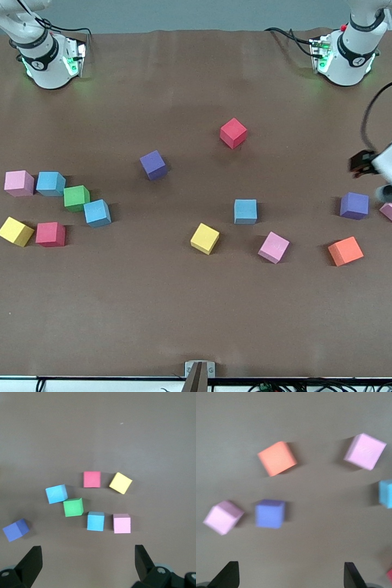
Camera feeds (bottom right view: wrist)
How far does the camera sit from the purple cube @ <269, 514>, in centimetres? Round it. 46 cm.
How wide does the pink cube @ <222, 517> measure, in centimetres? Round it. 7 cm.
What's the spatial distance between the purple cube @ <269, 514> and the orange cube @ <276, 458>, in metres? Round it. 0.14 m.
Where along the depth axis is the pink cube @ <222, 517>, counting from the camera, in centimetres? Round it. 47 cm.
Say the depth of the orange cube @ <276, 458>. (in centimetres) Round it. 42 cm.
